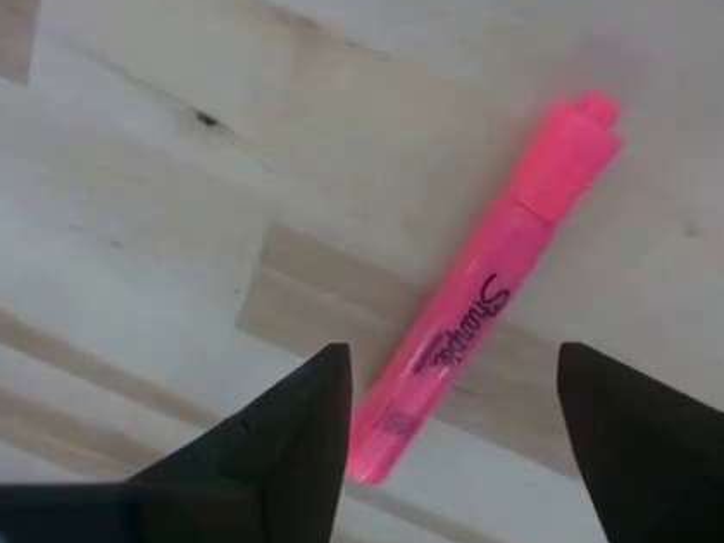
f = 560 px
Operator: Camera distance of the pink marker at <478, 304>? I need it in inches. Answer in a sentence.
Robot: The range from the camera to the pink marker at <478, 304> is 5.4 inches.
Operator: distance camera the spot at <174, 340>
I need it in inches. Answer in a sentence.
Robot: From where the picture was taken, the spot at <174, 340> is about 6.9 inches away.
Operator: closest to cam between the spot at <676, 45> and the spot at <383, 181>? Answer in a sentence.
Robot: Measured from the camera, the closer of the spot at <676, 45> and the spot at <383, 181> is the spot at <676, 45>.
